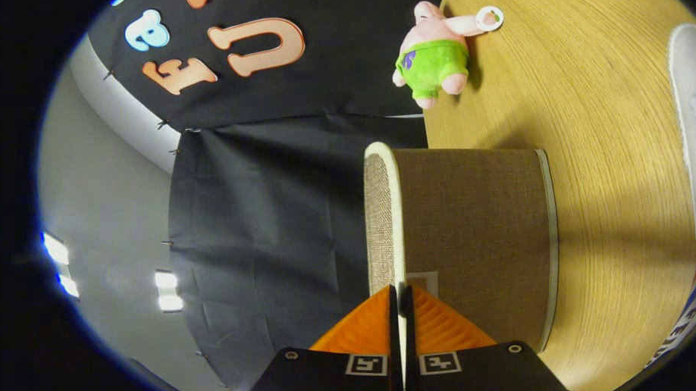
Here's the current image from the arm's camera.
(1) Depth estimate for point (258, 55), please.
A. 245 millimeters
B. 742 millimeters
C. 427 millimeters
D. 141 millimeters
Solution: B
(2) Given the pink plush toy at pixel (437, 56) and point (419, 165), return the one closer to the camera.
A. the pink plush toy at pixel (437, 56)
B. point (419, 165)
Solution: B
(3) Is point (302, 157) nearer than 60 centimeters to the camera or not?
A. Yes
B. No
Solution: B
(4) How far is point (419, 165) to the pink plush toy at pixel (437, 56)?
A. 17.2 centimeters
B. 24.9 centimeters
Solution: B
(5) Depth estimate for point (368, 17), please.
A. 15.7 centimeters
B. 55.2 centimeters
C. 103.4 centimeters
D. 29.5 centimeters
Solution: B
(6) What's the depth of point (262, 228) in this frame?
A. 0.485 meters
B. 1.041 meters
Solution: B
